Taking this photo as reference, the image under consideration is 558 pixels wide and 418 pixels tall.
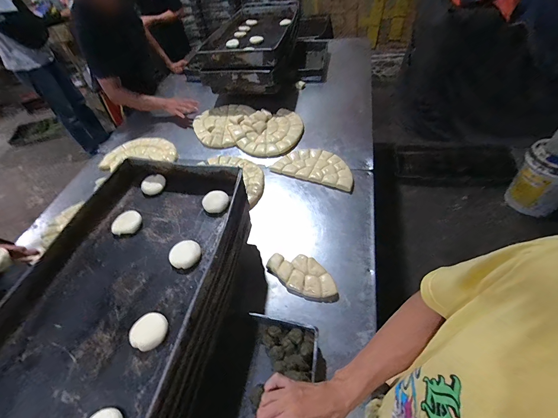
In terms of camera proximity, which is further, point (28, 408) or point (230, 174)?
point (230, 174)

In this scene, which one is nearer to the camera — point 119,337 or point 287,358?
point 119,337

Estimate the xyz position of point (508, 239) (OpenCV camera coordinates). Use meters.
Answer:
(1.312, 0.176, 1.578)

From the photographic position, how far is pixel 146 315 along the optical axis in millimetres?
525

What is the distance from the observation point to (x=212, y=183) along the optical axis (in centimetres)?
74.0

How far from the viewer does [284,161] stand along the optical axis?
3.485ft

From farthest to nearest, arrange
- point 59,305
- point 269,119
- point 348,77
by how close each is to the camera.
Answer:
point 348,77 → point 269,119 → point 59,305

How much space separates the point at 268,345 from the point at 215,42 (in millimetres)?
1360

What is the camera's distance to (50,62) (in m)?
1.929

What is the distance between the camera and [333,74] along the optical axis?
1480mm

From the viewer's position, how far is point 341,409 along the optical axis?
0.401 meters

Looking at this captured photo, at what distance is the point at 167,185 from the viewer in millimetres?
766

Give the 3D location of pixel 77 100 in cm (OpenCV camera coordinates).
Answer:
(-159.7, -86.1, 218.2)

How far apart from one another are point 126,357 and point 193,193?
1.309 ft

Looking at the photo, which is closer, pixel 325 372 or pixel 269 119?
pixel 325 372

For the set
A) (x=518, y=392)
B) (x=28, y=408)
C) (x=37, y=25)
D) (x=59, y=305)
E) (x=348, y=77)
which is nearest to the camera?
(x=518, y=392)

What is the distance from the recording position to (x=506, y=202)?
160.2 centimetres

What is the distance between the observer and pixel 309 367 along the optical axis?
60.1cm

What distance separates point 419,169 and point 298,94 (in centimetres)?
94.9

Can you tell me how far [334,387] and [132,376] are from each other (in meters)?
0.346

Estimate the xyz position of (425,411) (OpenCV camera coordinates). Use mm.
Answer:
(138, 190, 259)

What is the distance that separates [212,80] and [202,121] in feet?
0.600

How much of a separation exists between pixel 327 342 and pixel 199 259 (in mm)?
366
